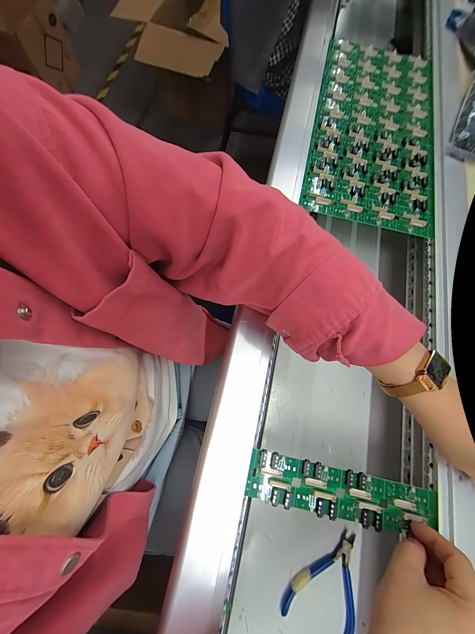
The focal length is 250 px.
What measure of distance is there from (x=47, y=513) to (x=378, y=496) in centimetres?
28.2

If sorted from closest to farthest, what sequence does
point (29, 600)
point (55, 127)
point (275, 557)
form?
1. point (55, 127)
2. point (29, 600)
3. point (275, 557)

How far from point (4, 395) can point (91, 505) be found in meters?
0.129

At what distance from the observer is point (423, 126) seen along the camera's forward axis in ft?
1.291

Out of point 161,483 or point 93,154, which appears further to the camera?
point 161,483

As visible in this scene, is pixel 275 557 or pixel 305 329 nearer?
pixel 305 329

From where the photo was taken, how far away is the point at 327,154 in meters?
0.365

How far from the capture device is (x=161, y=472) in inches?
14.36

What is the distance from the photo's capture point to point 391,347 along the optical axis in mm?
185

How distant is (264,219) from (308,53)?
777 millimetres

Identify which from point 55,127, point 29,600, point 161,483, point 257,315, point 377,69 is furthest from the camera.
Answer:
point 377,69

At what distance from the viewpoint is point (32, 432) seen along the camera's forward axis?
0.162 m

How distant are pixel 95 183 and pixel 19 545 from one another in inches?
8.63

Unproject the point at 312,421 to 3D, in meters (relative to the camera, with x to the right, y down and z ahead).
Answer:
(0.108, 0.151, 0.363)

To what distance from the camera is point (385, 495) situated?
0.242m

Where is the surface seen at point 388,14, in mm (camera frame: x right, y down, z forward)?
(395, -792, 654)

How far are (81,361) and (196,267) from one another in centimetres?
11.3

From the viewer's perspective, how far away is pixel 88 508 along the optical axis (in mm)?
203

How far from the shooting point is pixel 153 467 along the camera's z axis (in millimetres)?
362

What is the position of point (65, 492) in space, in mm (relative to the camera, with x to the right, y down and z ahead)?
(-130, 132, 189)

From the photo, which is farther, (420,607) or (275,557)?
(275,557)

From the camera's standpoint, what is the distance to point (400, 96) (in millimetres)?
413

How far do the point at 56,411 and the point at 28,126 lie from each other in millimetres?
157
